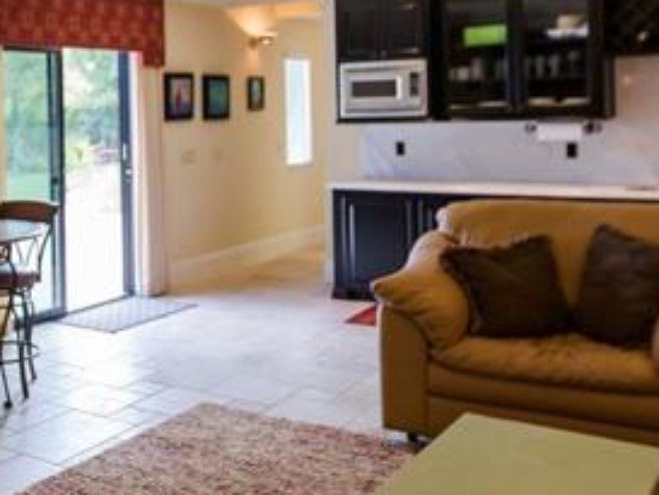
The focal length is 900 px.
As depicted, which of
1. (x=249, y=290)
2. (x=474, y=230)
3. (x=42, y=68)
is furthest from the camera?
(x=249, y=290)

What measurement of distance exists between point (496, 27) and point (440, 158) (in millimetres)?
1083

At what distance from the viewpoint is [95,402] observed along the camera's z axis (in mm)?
4400

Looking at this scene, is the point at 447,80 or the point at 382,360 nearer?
the point at 382,360

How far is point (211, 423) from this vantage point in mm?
4083

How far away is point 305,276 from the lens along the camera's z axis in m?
7.80

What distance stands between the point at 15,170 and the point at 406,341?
3.27 meters

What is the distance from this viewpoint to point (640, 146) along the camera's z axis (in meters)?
6.44

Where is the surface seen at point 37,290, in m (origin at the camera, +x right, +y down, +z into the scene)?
(-2.04, 0.31, 6.06)

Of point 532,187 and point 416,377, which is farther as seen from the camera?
point 532,187

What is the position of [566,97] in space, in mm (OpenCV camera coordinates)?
(1547, -1011, 6282)

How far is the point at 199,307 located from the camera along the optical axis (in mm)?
6578

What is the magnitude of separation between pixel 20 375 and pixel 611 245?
9.66 ft

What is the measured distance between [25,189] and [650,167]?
4.23 m

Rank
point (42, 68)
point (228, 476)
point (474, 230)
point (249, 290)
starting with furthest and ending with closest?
point (249, 290) > point (42, 68) > point (474, 230) > point (228, 476)

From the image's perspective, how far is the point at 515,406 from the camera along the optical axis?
12.0ft

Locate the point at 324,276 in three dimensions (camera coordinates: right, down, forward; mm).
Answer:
(-63, 238, 7696)

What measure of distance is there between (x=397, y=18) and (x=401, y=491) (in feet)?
15.8

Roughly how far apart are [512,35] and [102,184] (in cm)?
314

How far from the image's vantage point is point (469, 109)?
6.52m

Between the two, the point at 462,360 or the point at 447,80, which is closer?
the point at 462,360

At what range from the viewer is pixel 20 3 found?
5506 millimetres

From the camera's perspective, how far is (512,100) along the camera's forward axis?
6.38m
